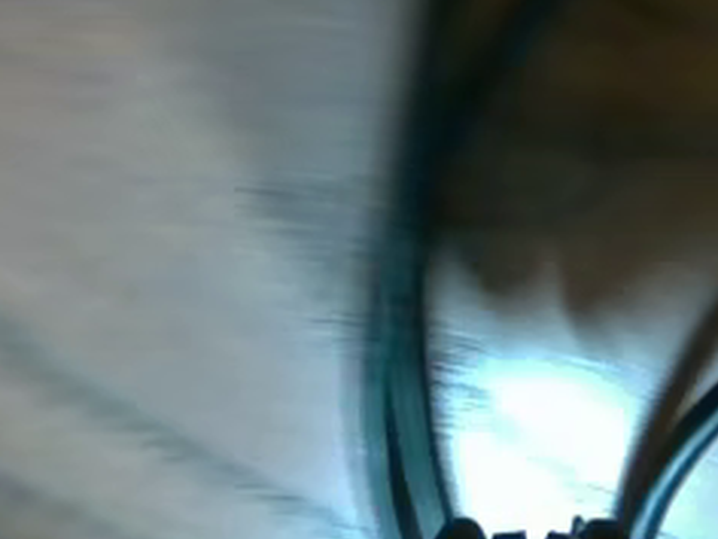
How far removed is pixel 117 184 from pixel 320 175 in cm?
2.5

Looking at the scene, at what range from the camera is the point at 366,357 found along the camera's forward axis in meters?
0.126

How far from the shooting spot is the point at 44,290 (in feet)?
0.437

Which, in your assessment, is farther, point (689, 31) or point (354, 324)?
point (354, 324)

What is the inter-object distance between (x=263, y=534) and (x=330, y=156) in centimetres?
5.4

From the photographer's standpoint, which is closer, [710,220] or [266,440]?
[710,220]

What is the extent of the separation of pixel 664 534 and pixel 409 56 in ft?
0.227

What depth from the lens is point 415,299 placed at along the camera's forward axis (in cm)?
12.2

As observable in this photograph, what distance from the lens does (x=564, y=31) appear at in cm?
10.7

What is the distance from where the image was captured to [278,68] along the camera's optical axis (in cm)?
11.6

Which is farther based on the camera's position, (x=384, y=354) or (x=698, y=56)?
(x=384, y=354)

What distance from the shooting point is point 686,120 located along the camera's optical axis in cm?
10.7

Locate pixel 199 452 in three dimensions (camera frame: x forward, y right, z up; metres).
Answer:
(0.136, -0.020, -0.024)

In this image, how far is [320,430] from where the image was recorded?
13.1 centimetres

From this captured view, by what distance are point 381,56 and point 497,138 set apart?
0.053ft

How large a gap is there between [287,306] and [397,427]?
0.83 inches

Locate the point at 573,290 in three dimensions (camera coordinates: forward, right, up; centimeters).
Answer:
(11.7, 2.6, -0.3)

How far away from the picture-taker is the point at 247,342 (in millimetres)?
129

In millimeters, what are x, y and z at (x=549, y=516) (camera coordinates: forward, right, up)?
(128, 25, -32)

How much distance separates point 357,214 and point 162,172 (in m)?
0.024

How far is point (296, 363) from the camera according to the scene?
12.9 centimetres
